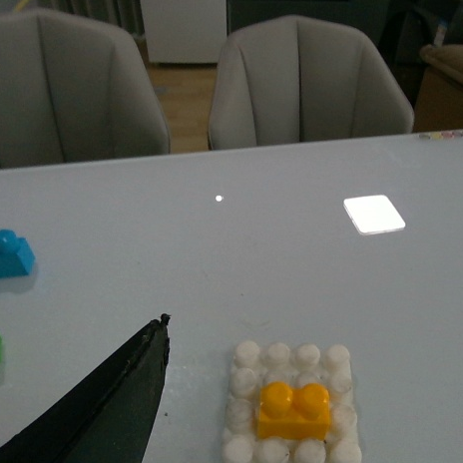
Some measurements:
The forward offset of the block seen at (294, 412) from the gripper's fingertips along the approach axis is 14.3 cm.
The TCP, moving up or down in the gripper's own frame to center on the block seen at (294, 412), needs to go 24.3 cm down.
